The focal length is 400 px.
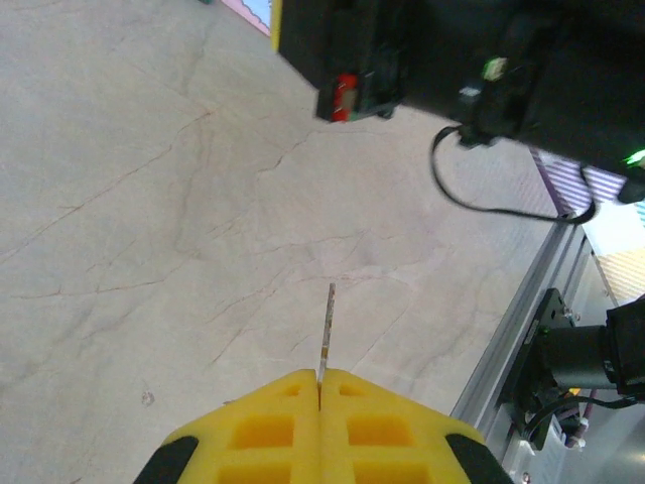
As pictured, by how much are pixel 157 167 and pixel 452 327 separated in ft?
0.889

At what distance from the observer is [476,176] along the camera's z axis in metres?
0.448

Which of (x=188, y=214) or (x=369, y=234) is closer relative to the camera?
(x=188, y=214)

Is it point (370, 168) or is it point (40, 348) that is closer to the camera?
point (40, 348)

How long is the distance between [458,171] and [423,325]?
0.609 ft

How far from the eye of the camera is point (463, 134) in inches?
6.78

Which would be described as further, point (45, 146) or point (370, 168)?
point (370, 168)

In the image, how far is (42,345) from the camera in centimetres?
16.1

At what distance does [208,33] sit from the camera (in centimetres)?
25.4

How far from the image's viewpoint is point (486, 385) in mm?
360

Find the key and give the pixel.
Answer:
(328, 329)

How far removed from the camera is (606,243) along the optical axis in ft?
2.096

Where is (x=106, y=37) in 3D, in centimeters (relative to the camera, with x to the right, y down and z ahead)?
(-11.3, -11.0, 21.0)

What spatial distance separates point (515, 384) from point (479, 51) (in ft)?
1.101

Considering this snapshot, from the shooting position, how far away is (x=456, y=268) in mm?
374

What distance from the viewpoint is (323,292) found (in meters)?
0.263

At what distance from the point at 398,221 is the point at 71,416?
0.259 m

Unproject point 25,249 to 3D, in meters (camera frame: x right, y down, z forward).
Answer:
(-0.123, 0.003, 0.165)
